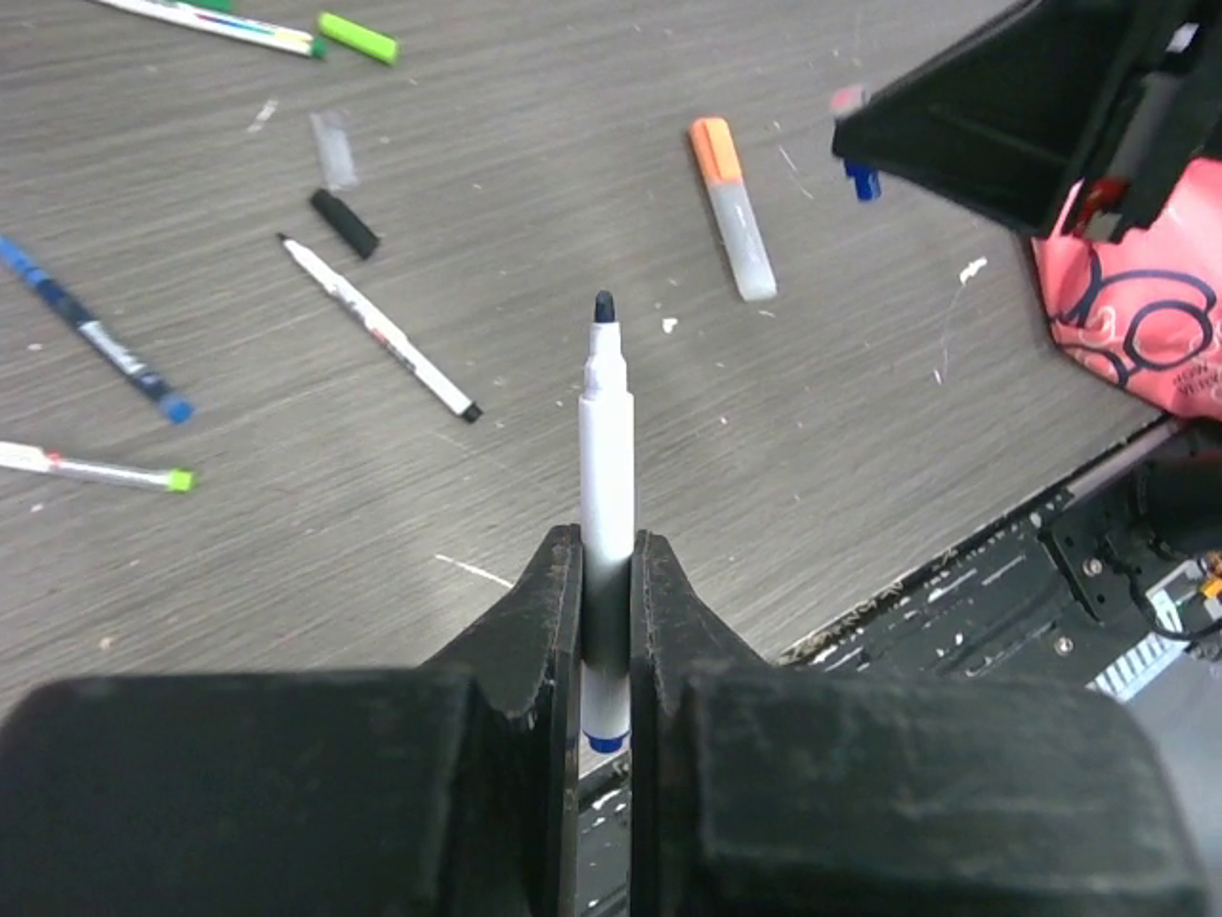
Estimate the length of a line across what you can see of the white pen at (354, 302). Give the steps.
Physical size ≈ 13.2 cm
Opposite edges: (284, 235), (476, 419)
Size in pixels = √((476 - 284)² + (419 - 235)²) = 266 px
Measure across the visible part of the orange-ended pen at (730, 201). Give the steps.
Physical size ≈ 11.4 cm
Opposite edges: (705, 119), (761, 298)
Size in pixels = √((761 - 705)² + (298 - 119)²) = 188 px
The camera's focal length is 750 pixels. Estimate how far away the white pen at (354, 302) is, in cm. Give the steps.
Distance = focal length · physical size / size in pixels = 750 · 13.2 / 266 = 37.2 cm
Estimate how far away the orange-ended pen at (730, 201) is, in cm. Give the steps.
Distance = focal length · physical size / size in pixels = 750 · 11.4 / 188 = 45.5 cm
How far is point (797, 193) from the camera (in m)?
0.48
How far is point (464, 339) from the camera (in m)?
0.39
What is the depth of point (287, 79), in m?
0.39
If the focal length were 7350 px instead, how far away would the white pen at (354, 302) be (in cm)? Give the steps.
Distance = focal length · physical size / size in pixels = 7350 · 13.2 / 266 = 364.7 cm
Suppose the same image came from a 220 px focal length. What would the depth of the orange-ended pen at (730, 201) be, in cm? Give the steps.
Distance = focal length · physical size / size in pixels = 220 · 11.4 / 188 = 13.3 cm
